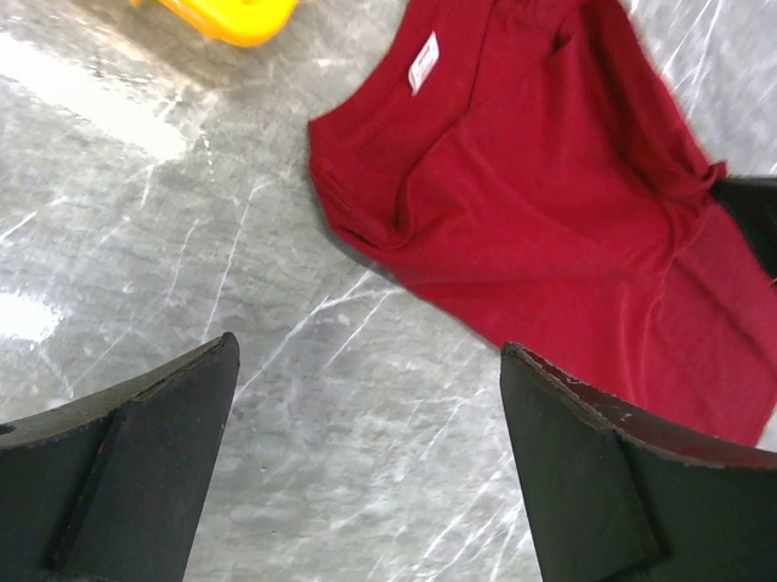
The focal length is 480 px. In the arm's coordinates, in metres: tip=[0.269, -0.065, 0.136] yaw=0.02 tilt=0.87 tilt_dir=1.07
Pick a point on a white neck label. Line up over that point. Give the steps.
White neck label: at (421, 67)
Going straight down, the gripper lands at: (259, 294)
Error right in the image ≈ 0.092 m
Error up in the image ≈ 0.127 m
Image right, in the arm's axes = (cos(yaw), sin(yaw)) = (cos(0.02), sin(0.02)) = (1.000, 0.020)
Image up, in the arm's axes = (-sin(yaw), cos(yaw)) = (-0.020, 1.000)
Move = error right × image right + error up × image up = 0.092 × (1.000, 0.020) + 0.127 × (-0.020, 1.000) = (0.089, 0.129) m
Goal = tip + move = (0.269, -0.065) + (0.089, 0.129) = (0.358, 0.064) m
Length of the move = √(0.089² + 0.129²) = 0.157 m
Lined up before moving (within 0.02 m)? 0.157 ≥ 0.02, so no
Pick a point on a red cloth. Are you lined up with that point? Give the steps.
Red cloth: at (529, 190)
Going straight down, the gripper lands at: (259, 294)
Error right in the image ≈ 0.182 m
Error up in the image ≈ 0.062 m
Image right, in the arm's axes = (cos(yaw), sin(yaw)) = (cos(0.02), sin(0.02)) = (1.000, 0.020)
Image up, in the arm's axes = (-sin(yaw), cos(yaw)) = (-0.020, 1.000)
Move = error right × image right + error up × image up = 0.182 × (1.000, 0.020) + 0.062 × (-0.020, 1.000) = (0.181, 0.066) m
Goal = tip + move = (0.269, -0.065) + (0.181, 0.066) = (0.450, 0.001) m
Length of the move = √(0.181² + 0.066²) = 0.193 m
Lined up (within 0.02 m)? 0.193 ≥ 0.02, so no
